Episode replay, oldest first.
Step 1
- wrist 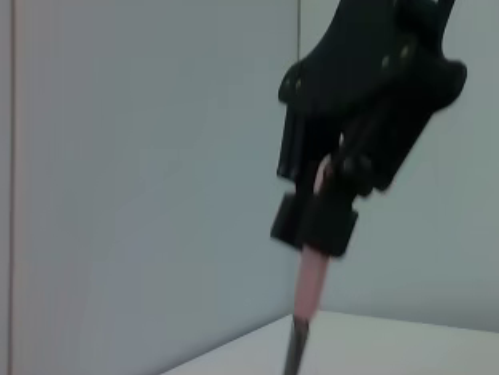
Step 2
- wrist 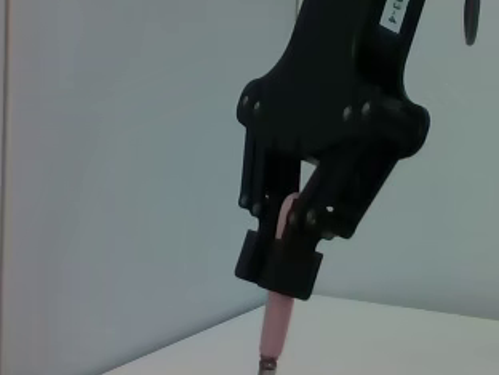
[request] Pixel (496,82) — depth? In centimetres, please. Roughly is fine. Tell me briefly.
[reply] Maybe 89 cm.
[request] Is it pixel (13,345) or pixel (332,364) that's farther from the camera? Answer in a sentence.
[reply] The more distant is pixel (332,364).
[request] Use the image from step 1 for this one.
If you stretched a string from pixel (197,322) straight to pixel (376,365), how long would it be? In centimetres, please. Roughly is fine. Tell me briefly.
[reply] About 15 cm, straight-line.
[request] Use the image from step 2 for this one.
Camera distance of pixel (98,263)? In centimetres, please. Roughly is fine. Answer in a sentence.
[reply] It's about 70 cm away.
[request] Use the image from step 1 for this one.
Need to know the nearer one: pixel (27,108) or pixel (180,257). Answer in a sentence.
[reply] Pixel (27,108) sits closer.
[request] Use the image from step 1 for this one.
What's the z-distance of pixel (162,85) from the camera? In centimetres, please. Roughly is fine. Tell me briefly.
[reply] 75 cm or so.
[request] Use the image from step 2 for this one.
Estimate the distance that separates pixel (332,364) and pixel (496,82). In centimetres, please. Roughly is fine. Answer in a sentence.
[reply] They're about 32 cm apart.
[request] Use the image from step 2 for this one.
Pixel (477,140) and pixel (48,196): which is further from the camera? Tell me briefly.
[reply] Looks like pixel (477,140).
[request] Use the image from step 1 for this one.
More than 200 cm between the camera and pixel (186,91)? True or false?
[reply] False.
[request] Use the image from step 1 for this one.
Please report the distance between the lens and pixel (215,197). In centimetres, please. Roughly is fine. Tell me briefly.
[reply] Roughly 83 cm from the viewpoint.
